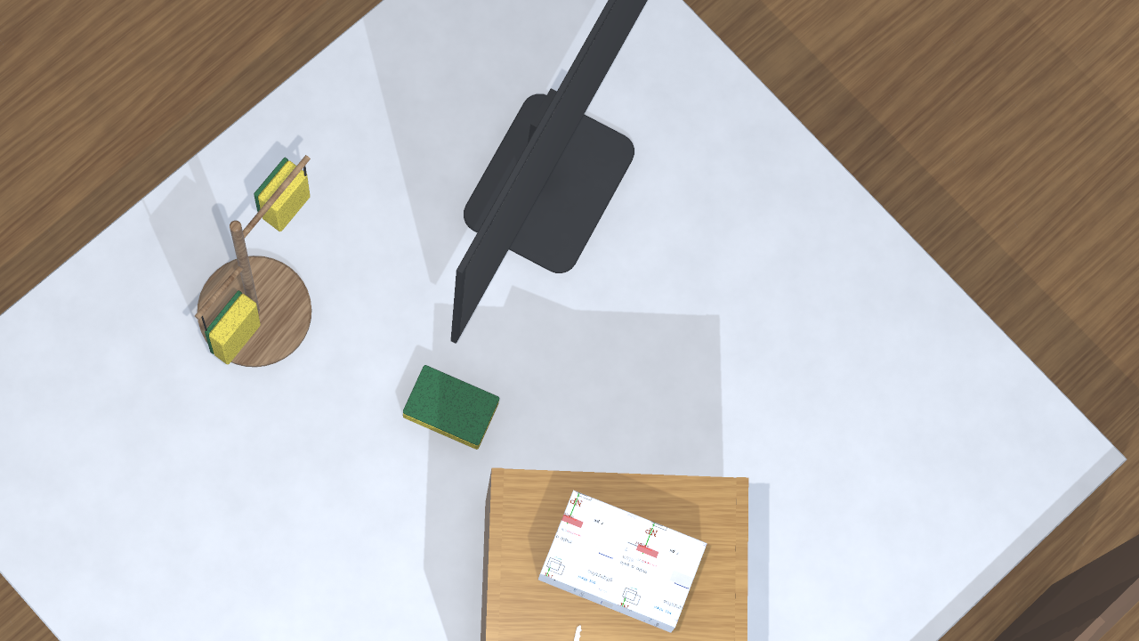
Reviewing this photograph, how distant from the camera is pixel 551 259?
338.1 centimetres

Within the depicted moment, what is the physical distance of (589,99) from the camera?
3316mm

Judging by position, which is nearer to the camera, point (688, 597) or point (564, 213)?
point (688, 597)

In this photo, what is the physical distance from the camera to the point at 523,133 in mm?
3423

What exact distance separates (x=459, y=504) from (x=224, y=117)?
112.0cm

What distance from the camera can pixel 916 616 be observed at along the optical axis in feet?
10.83

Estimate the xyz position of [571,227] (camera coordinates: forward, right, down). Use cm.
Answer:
(339.4, 0.3, -12.7)

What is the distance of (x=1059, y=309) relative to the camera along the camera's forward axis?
416.6 cm

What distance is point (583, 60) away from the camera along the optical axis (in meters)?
3.02

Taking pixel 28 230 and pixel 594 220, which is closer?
pixel 594 220

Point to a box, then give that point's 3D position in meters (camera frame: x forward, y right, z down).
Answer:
(622,561), at (3.002, 0.064, 0.290)

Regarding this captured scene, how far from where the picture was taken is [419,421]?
3300mm

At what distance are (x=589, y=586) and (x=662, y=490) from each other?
0.546 ft

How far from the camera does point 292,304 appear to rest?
333.8 centimetres

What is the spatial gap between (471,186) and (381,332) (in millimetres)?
240

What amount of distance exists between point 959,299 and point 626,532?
0.68 meters

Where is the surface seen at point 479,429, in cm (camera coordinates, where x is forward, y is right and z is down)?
(329.3, -11.9, 14.4)

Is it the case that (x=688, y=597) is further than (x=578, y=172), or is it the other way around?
(x=578, y=172)
